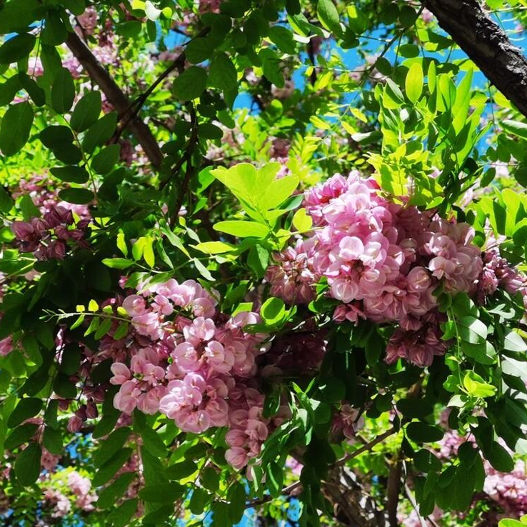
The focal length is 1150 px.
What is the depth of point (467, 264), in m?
1.085
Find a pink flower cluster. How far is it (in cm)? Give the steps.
Position in the image: (378, 261)
Edges: (313, 235), (470, 291)
Size in pixels = √((470 - 313)² + (291 - 235)²) = 167 px
Physical size ≈ 15.8 cm
Depth = focal length · physical size / size in pixels = 1150 · 15.8 / 167 = 108.8 cm
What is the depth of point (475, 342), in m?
1.048
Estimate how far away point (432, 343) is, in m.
1.115
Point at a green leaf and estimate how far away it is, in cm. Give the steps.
Position in the image: (242, 228)
Edges: (212, 226), (268, 231)
Size in pixels = √((268 - 212)² + (231 - 226)²) = 56 px
Physical size ≈ 5.2 cm
Depth = focal length · physical size / size in pixels = 1150 · 5.2 / 56 = 106.8 cm
